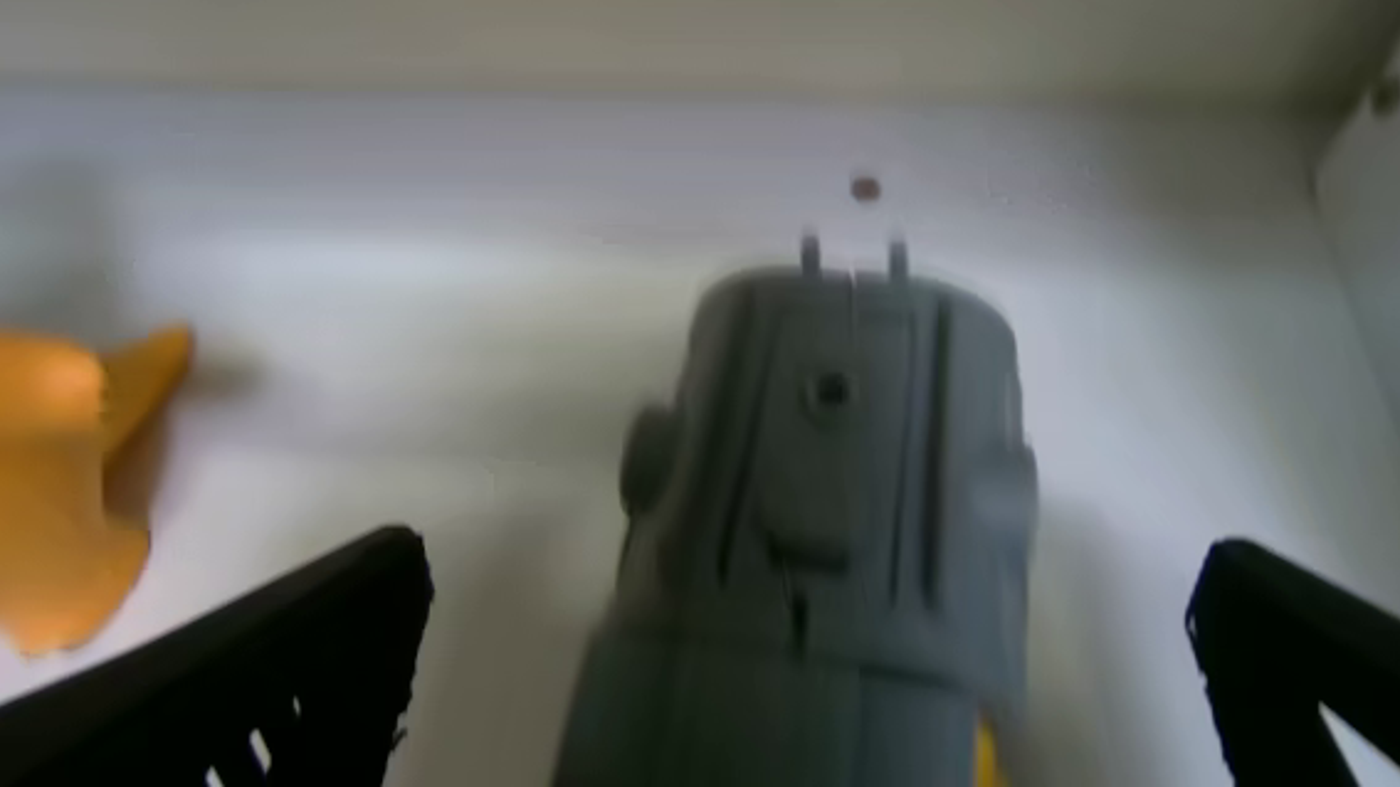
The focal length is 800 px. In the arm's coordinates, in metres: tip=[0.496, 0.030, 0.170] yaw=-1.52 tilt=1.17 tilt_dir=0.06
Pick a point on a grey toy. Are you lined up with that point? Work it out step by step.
Grey toy: at (833, 393)
Going straight down, the gripper lands at: (765, 640)
Gap right in the picture: about 0.008 m
Gap up in the picture: about 0.017 m
Picture right, in the arm's axes = (cos(yaw), sin(yaw)) = (cos(-1.52), sin(-1.52)) = (0.051, -0.999)
Picture up, in the arm's axes = (-sin(yaw), cos(yaw)) = (0.999, 0.051)
Move = gap right * picture right + gap up * picture up = 0.008 * (0.051, -0.999) + 0.017 * (0.999, 0.051) = (0.017, -0.007) m
Goal = tip + move = (0.496, 0.030) + (0.017, -0.007) = (0.513, 0.023) m
Distance to move = sqrt(0.017^2 + (-0.007)^2) = 0.018 m
Lined up (within 0.02 m)? 0.018 < 0.02, so yes
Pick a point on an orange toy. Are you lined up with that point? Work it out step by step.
Orange toy: at (53, 489)
Going straight down, the gripper lands at: (765, 640)
Gap right in the picture: about -0.125 m
Gap up in the picture: about 0.027 m
Picture right, in the arm's axes = (cos(yaw), sin(yaw)) = (cos(-1.52), sin(-1.52)) = (0.051, -0.999)
Picture up, in the arm's axes = (-sin(yaw), cos(yaw)) = (0.999, 0.051)
Move = gap right * picture right + gap up * picture up = -0.125 * (0.051, -0.999) + 0.027 * (0.999, 0.051) = (0.021, 0.126) m
Goal = tip + move = (0.496, 0.030) + (0.021, 0.126) = (0.517, 0.156) m
Distance to move = sqrt(0.021^2 + 0.126^2) = 0.128 m
Lined up (within 0.02 m)? 0.128 >= 0.02, so no
